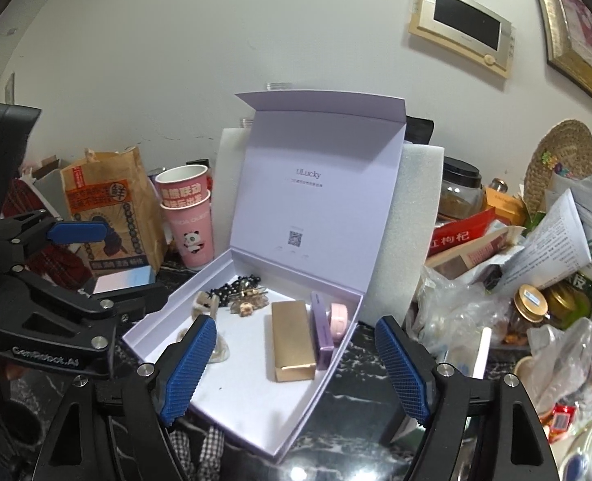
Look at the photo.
Prompt: In three-dimensional space, how far apart are the gold clip at [248, 301] and the pink round case at [339, 318]? Answer in cm.
Response: 13.6

Prompt: In three-dimensional space, how far apart are the gold box at [292, 345] and the purple case at [322, 335]? Answer in cm.
Response: 3.6

Prompt: In three-dimensional space, how far apart are the brown paper bag at [108, 212] and point [193, 139]? Answer in cm.
Response: 33.8

Prompt: In three-dimensional space, how far apart are point [351, 340] and point [185, 238]? Answer in cm.
Response: 30.7

Prompt: In three-dimensional space, how far apart are point [272, 215] and point [308, 40]? Answer in cm.
Response: 39.8

Prompt: In three-dimensional space, how far apart are point [349, 424] and point [138, 217]? Answer in cm.
Response: 42.7

